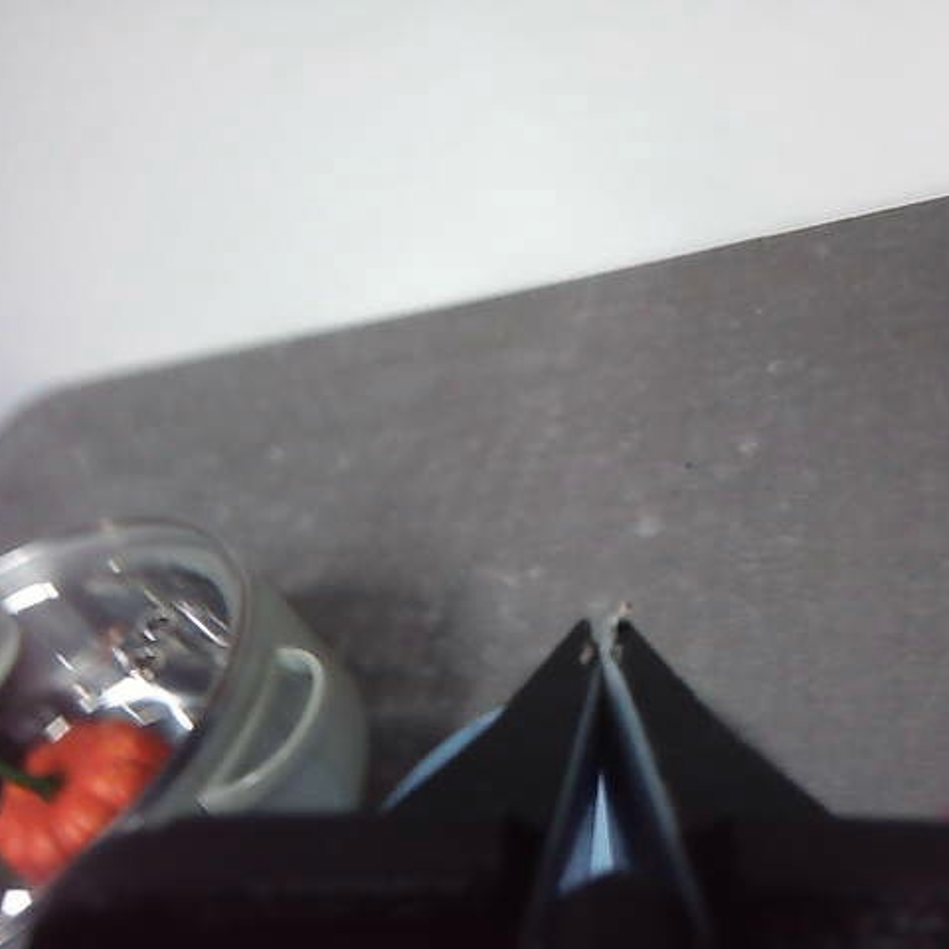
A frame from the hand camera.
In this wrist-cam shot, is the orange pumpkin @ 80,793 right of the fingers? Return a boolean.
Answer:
false
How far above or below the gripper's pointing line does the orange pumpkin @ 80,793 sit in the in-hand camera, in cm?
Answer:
19.4 cm down
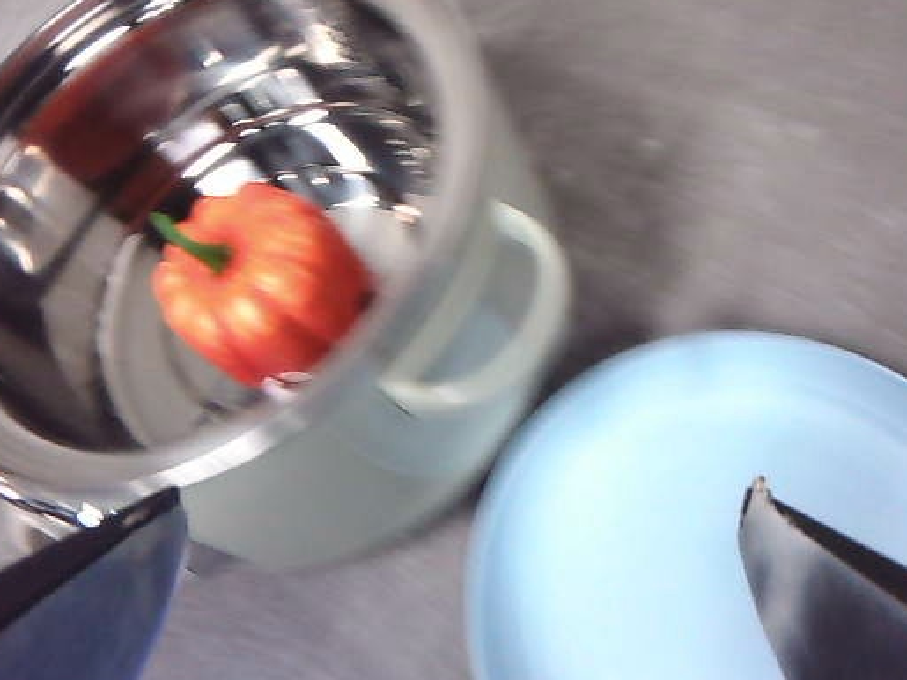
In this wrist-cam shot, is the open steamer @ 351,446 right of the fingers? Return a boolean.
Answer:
false
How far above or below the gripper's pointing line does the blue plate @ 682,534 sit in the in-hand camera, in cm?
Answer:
10.5 cm down
